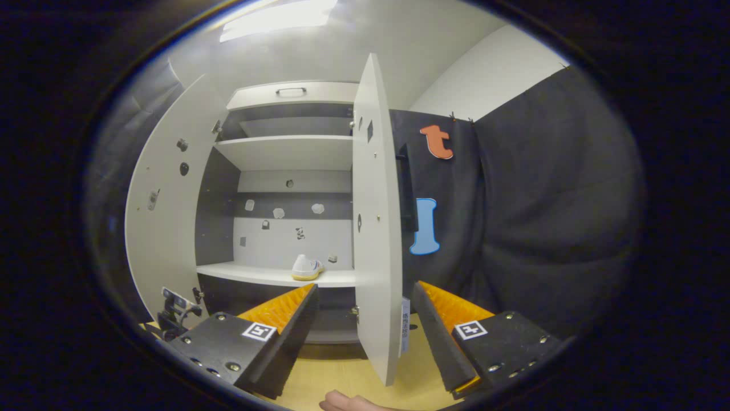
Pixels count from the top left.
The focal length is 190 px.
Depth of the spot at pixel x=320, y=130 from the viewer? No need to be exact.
68 centimetres
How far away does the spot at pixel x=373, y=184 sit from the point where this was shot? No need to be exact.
26 centimetres
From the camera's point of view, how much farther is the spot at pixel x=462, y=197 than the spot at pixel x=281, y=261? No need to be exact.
27 centimetres
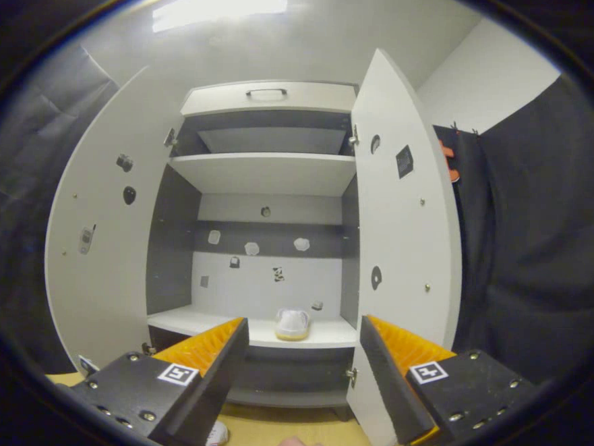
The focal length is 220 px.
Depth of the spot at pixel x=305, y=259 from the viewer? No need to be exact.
67 centimetres
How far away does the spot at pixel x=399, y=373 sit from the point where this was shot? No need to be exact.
7 centimetres
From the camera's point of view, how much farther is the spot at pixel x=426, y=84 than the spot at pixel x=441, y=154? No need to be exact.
131 centimetres
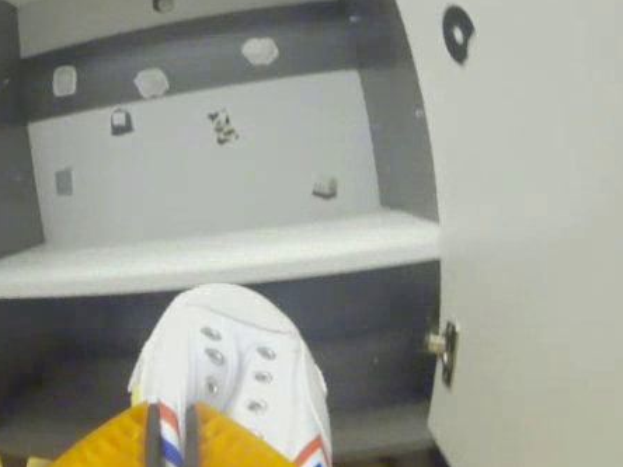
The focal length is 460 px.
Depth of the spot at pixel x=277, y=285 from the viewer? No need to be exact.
60 centimetres
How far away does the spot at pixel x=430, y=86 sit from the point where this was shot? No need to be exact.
31 centimetres
